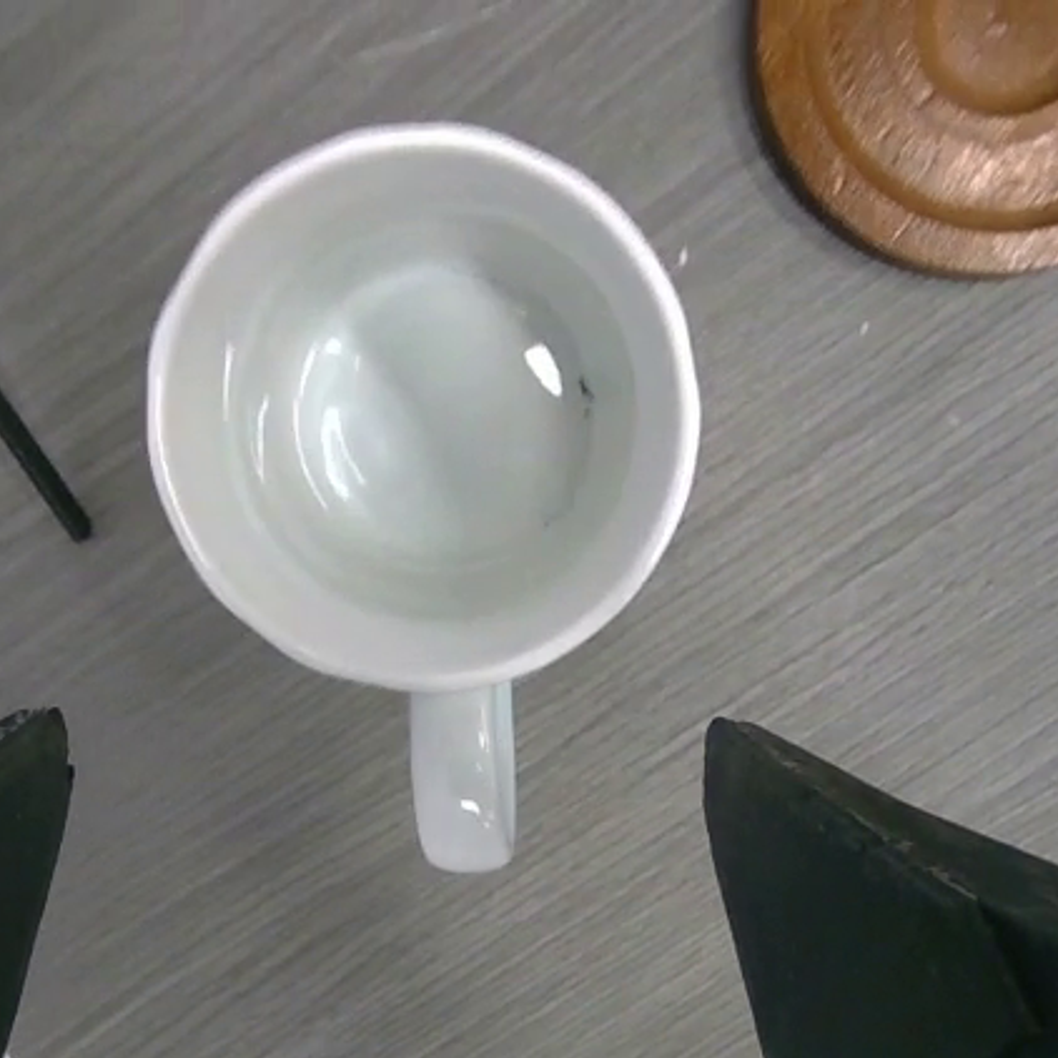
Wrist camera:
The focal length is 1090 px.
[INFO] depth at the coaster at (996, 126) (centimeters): 23.6
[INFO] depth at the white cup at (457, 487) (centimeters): 25.9
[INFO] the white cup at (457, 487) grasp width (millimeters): 86
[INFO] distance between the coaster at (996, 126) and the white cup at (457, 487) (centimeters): 14.2
